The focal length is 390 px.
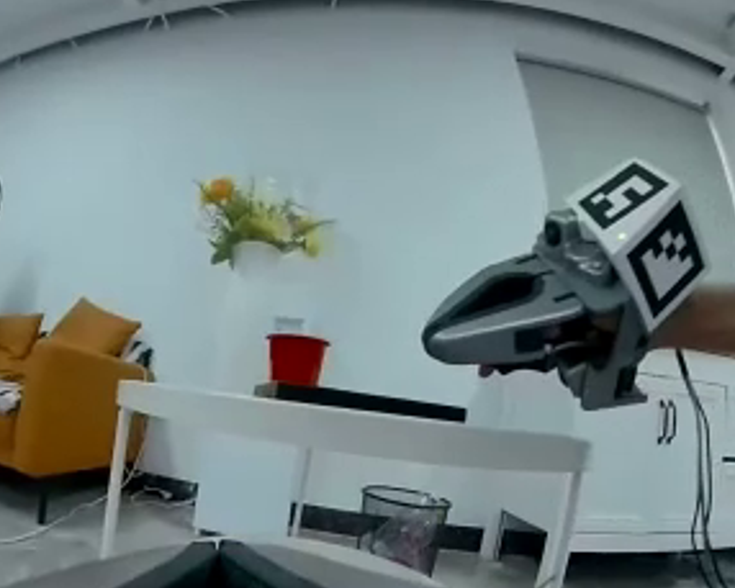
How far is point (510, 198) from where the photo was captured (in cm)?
181.7

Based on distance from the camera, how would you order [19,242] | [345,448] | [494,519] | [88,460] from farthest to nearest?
[19,242] → [494,519] → [88,460] → [345,448]

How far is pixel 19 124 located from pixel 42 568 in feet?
8.81

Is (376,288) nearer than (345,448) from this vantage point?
No

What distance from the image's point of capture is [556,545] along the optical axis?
98.9cm

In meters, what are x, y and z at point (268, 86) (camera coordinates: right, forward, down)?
(-0.446, 1.920, -1.102)

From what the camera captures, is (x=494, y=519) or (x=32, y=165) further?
(x=32, y=165)

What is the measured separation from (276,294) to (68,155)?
2.06m

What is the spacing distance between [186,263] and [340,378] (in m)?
0.84

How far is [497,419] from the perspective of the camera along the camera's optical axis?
4.994ft

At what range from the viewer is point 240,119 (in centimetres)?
184.4

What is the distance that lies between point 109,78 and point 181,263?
1449mm

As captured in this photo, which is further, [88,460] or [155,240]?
[155,240]

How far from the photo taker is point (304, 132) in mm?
1839

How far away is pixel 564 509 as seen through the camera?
1.02 metres

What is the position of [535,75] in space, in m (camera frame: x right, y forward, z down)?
(1.023, 2.232, -1.235)

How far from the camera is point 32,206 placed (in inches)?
63.66

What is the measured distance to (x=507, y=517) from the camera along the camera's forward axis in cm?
140.8

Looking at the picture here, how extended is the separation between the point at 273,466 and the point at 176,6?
102.66 inches

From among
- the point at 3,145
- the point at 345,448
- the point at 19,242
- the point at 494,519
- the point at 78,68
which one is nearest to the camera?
the point at 345,448

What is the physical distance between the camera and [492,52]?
2.10 m

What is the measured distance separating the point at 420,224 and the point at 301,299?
0.70m

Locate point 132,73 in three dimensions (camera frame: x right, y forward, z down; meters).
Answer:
(-1.283, 1.928, -1.406)
